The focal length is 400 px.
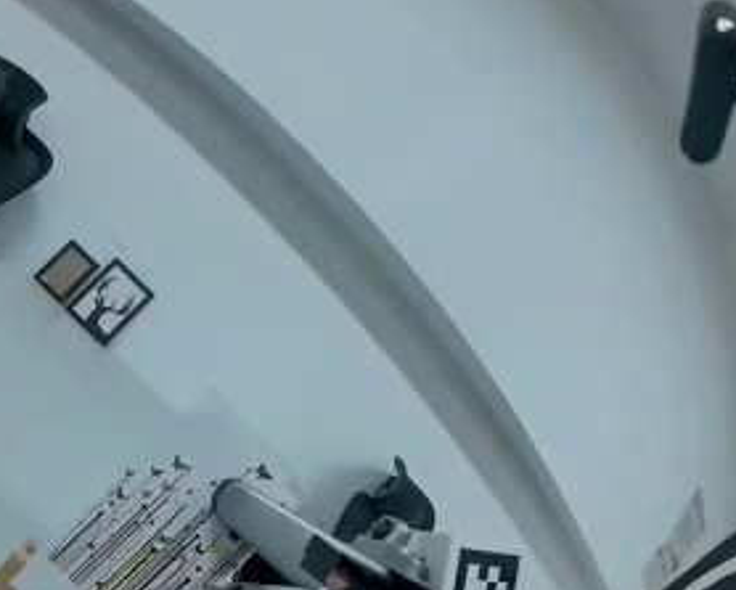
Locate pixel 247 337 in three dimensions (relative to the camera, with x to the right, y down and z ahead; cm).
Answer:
(-31.0, 10.4, 101.9)

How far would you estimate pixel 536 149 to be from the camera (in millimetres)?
1250

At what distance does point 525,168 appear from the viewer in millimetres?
1224

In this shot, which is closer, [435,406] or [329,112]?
[329,112]

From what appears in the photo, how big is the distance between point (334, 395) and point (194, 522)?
3.028ft

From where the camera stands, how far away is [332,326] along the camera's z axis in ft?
3.610

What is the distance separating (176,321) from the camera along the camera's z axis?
955mm

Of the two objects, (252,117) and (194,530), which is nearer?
(194,530)

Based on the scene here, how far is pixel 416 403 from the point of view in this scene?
46.49 inches

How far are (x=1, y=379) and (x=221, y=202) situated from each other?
0.755 metres

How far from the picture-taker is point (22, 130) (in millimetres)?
714

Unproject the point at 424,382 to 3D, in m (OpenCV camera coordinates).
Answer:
(0.172, 0.249, 1.192)

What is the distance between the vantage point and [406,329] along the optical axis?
3.860 feet

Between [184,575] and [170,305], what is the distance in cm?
89.8

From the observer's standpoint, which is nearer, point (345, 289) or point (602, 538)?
point (345, 289)

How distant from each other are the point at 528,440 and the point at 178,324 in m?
1.067

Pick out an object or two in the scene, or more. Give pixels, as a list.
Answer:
- card (128, 530)

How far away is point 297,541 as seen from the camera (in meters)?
0.175
